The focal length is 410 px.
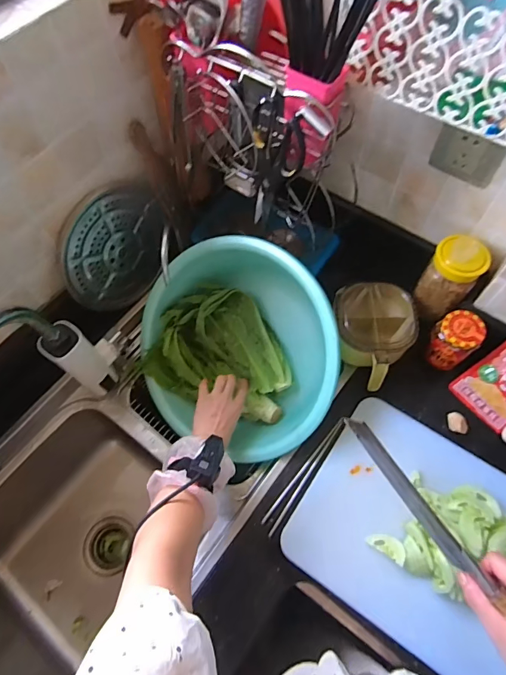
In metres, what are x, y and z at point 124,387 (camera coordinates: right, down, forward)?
(-0.249, 0.098, 0.803)

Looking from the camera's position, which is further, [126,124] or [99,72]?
[126,124]

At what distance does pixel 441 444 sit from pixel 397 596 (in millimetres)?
245

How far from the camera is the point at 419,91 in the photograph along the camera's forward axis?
1.545ft

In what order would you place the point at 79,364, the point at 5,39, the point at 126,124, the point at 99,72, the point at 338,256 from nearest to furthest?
the point at 5,39 < the point at 99,72 < the point at 126,124 < the point at 79,364 < the point at 338,256

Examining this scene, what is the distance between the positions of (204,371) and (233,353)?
6.8cm

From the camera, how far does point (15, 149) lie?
541 millimetres

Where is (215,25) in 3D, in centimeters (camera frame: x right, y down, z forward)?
(-4.7, -39.4, 52.5)

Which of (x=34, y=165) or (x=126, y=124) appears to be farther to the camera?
(x=126, y=124)

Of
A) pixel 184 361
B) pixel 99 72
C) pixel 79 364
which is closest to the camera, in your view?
pixel 99 72

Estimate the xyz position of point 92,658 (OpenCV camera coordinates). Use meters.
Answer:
(-0.119, 0.238, 0.307)

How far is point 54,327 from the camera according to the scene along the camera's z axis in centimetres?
61.4

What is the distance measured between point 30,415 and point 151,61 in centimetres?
61.7

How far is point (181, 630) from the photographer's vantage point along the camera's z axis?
31.7 centimetres

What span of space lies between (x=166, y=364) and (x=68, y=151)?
1.265 ft

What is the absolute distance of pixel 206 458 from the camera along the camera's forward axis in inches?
20.64

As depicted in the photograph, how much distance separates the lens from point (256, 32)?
51.6 centimetres

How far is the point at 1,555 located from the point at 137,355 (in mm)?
472

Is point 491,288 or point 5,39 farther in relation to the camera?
point 491,288

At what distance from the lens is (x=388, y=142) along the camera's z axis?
2.191 ft

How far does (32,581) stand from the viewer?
824 millimetres

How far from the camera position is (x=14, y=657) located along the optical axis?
0.788 meters

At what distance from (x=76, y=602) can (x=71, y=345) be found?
0.574 m
